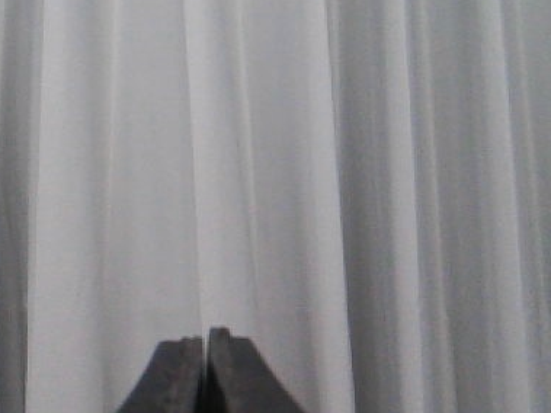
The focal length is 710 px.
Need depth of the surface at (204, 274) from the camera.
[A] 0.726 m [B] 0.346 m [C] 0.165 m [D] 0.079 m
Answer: A
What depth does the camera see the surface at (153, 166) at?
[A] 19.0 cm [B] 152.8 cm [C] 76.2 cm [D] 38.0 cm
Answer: C
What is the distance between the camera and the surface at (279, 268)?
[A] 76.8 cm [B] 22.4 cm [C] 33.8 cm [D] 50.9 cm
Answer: A
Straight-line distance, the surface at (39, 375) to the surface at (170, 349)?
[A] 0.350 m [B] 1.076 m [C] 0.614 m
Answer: C
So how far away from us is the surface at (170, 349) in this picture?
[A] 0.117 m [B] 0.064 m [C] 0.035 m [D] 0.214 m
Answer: A
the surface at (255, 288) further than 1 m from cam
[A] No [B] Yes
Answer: A
